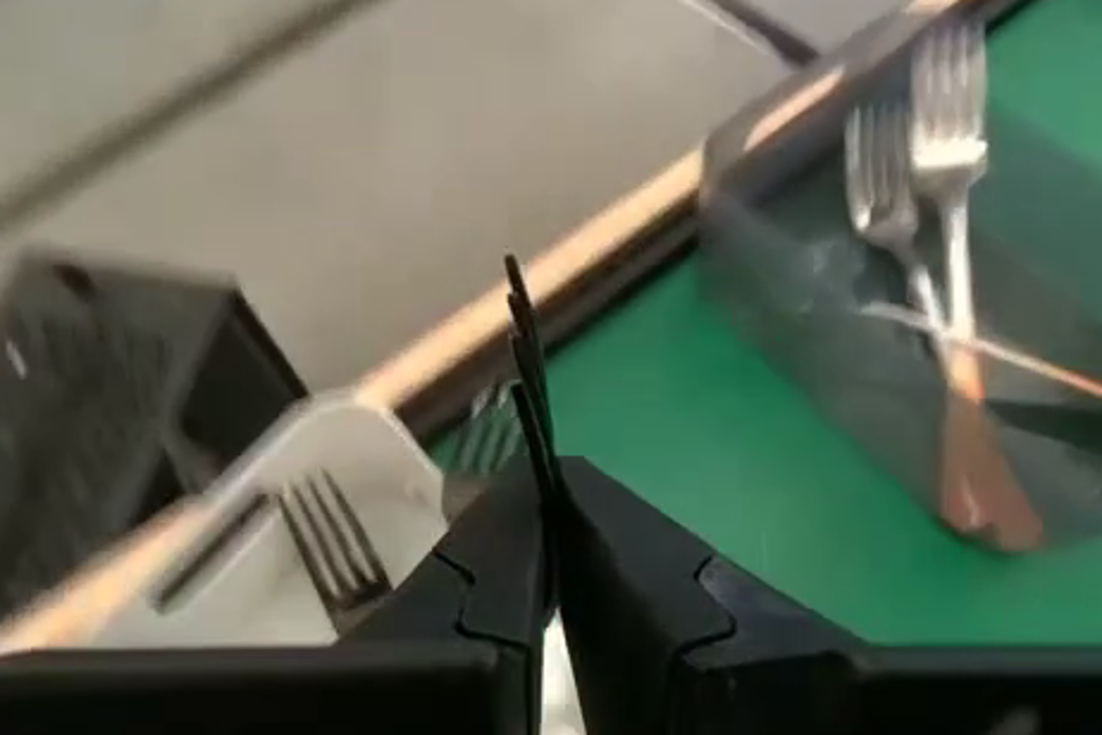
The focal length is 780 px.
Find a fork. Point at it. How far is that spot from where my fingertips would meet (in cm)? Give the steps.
Where the fingertips would meet: pixel (549, 493), depth ≈ 11.0 cm
Fork: pixel (339, 554), depth ≈ 28.2 cm
Ahead = object depth - fingertip depth = 28.2 - 11.0 = 17.2 cm
Right of the fingertips ≈ -6.0 cm
Down from the fingertips ≈ 5.3 cm
Straight-line distance = √(ahead² + right² + down²) = √(17.2² + (-6.0)² + 5.3²) = 19.0 cm
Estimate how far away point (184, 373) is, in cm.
68.9
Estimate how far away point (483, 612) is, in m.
0.063
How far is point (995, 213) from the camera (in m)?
0.343
